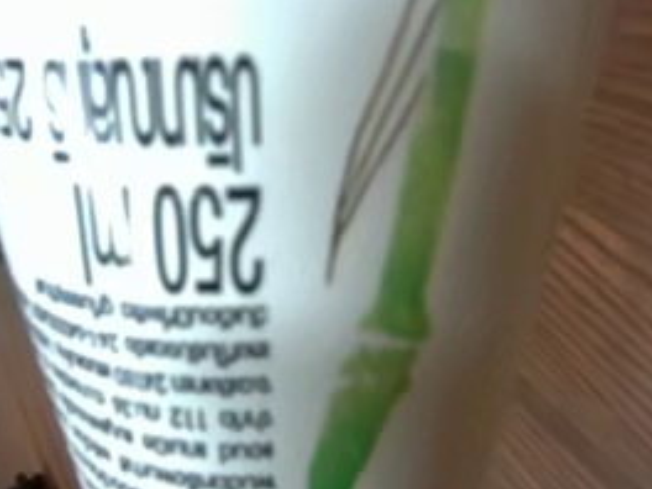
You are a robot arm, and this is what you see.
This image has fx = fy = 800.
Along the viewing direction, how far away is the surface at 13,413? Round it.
about 62 centimetres
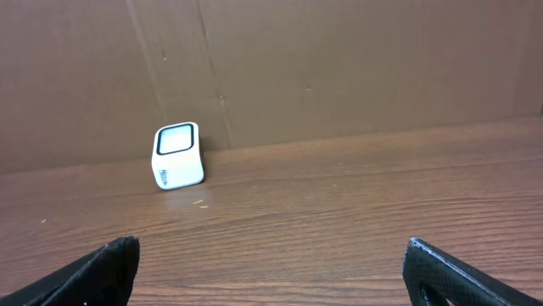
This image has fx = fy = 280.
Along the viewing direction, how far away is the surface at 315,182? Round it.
about 47 centimetres
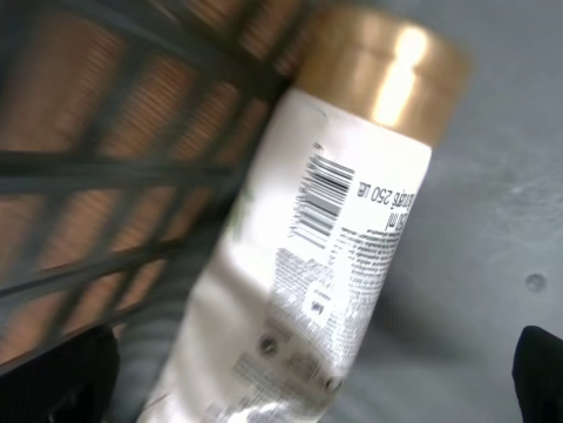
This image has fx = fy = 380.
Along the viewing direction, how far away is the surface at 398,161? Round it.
about 10 centimetres
